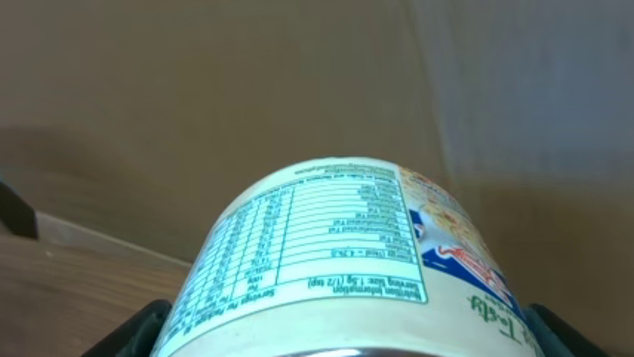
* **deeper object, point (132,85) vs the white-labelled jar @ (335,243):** Point (132,85)
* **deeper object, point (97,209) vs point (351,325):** Point (97,209)
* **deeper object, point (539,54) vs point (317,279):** Point (539,54)
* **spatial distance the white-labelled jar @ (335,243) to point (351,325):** 1.5 cm
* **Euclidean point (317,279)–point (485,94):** 15.7 cm
